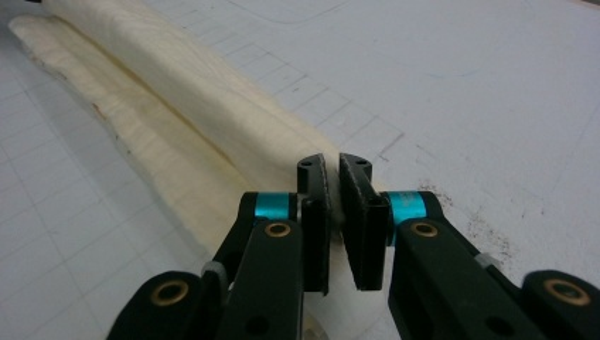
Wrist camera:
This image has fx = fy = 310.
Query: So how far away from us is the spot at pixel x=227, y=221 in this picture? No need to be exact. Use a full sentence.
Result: From the look of it, the spot at pixel x=227, y=221 is 0.13 m from the camera.
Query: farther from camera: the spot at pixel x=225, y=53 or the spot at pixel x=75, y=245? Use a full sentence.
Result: Checking the spot at pixel x=225, y=53 against the spot at pixel x=75, y=245, the farther from the camera turns out to be the spot at pixel x=225, y=53.
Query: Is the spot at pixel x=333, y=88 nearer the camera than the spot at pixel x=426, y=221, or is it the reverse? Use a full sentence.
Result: Of the spot at pixel x=333, y=88 and the spot at pixel x=426, y=221, nearest the camera position is the spot at pixel x=426, y=221.
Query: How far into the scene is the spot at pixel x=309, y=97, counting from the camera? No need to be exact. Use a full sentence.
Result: From the viewpoint of this photo, the spot at pixel x=309, y=97 is 0.20 m away.
